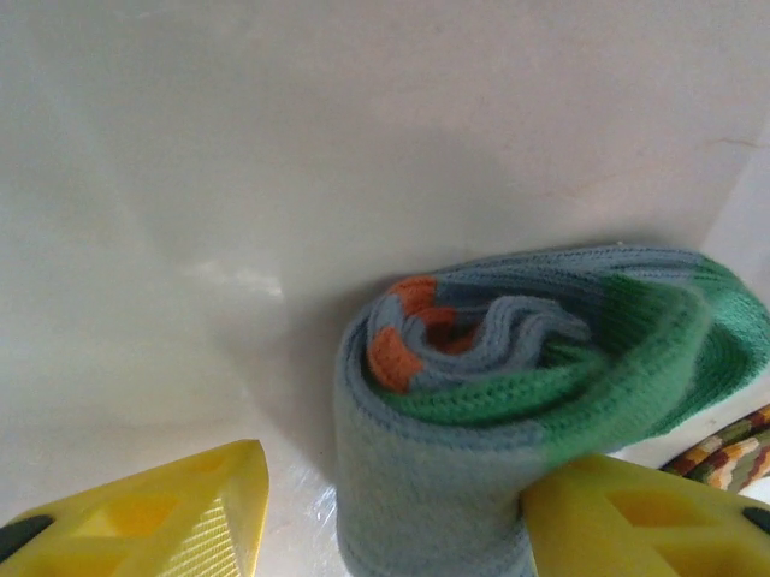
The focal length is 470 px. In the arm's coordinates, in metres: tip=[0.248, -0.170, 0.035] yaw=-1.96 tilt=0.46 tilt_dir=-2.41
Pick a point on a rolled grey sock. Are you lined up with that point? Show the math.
Rolled grey sock: at (481, 361)
Where the gripper would land: (356, 391)
Error right in the picture: about 0.016 m
Error up in the picture: about 0.024 m
Picture right, in the arm's axes = (cos(yaw), sin(yaw)) = (cos(-1.96), sin(-1.96)) = (-0.379, -0.925)
Picture up, in the arm's axes = (-sin(yaw), cos(yaw)) = (0.925, -0.379)
Move = error right * picture right + error up * picture up = 0.016 * (-0.379, -0.925) + 0.024 * (0.925, -0.379) = (0.016, -0.024) m
Goal = tip + move = (0.248, -0.170) + (0.016, -0.024) = (0.264, -0.194) m
Length of the move = sqrt(0.016^2 + (-0.024)^2) = 0.029 m
Lined up (within 0.02 m)? 0.029 >= 0.02, so no
